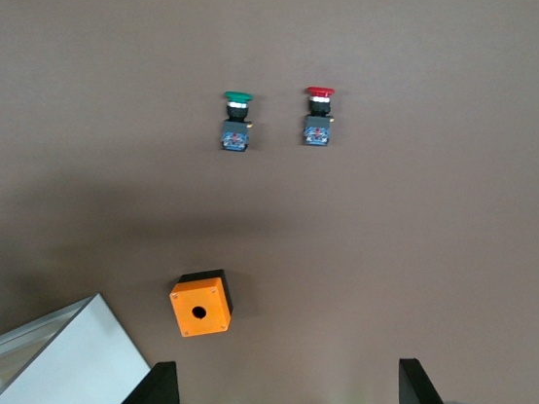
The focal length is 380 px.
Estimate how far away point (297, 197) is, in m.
0.58
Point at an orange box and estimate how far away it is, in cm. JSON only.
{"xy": [199, 295], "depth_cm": 56.5}
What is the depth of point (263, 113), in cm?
54.1
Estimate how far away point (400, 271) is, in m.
0.63
